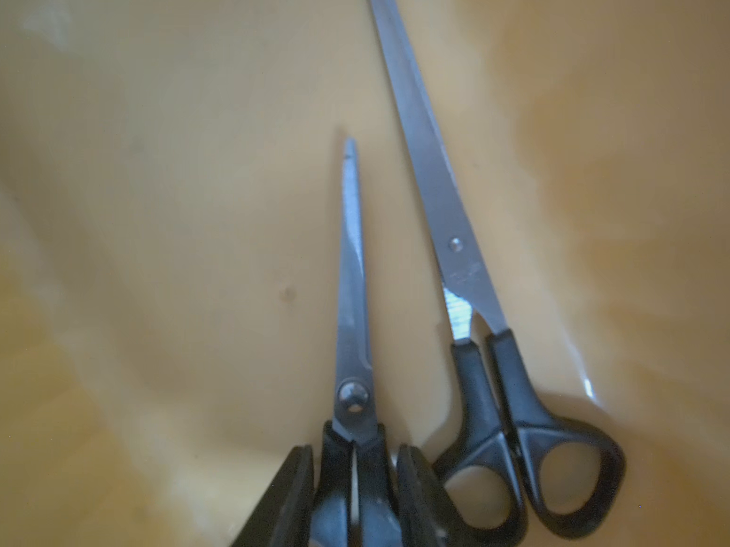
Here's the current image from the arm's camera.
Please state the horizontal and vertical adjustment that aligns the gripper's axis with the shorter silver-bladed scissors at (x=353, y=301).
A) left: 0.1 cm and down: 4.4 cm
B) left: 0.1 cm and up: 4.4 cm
B
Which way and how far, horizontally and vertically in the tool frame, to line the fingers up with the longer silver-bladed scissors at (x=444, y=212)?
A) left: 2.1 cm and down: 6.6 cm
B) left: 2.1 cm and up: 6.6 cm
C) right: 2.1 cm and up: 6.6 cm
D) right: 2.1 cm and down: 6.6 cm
C
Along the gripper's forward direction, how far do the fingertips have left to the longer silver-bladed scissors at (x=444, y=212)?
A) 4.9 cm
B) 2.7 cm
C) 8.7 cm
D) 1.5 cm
D
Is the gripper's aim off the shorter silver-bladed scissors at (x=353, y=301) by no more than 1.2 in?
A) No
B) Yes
A
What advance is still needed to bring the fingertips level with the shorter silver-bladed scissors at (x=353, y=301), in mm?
11 mm
